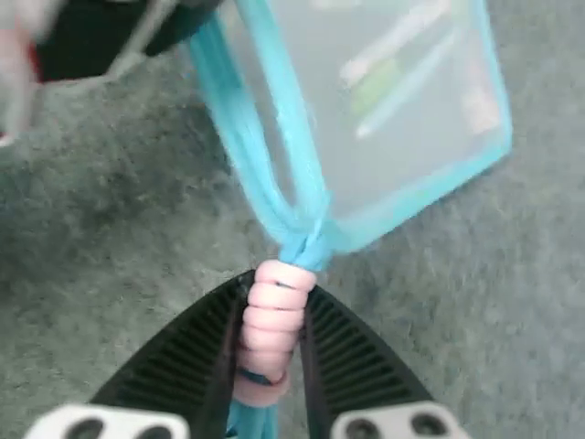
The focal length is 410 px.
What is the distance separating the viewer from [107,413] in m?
0.073

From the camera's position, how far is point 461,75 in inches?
11.34

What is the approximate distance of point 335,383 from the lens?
0.090m

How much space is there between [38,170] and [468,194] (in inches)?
10.45

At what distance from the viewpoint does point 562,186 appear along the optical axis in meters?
0.313

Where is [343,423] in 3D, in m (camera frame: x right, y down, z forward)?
(0.008, 0.038, 0.077)

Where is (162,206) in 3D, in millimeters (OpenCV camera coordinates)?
(-79, -8, 233)

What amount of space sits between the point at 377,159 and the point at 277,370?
173 millimetres

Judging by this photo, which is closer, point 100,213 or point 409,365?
point 100,213

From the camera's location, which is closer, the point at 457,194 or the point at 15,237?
the point at 15,237

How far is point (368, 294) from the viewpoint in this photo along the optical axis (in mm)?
266

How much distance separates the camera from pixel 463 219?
0.288 meters

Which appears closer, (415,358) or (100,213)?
(100,213)

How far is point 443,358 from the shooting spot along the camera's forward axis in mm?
281

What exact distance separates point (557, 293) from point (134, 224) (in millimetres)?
298

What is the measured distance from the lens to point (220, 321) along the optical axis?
0.107m

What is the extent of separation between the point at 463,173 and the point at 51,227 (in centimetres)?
25.5

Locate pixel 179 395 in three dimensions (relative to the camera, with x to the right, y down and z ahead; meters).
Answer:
(-0.024, 0.035, 0.082)

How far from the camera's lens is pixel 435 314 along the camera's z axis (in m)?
0.280

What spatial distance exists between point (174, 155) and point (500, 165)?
0.739ft

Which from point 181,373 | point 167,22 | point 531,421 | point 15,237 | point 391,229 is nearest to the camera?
point 181,373

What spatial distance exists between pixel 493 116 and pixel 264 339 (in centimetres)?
25.8

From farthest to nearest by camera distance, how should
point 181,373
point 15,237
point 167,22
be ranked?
point 15,237 → point 167,22 → point 181,373
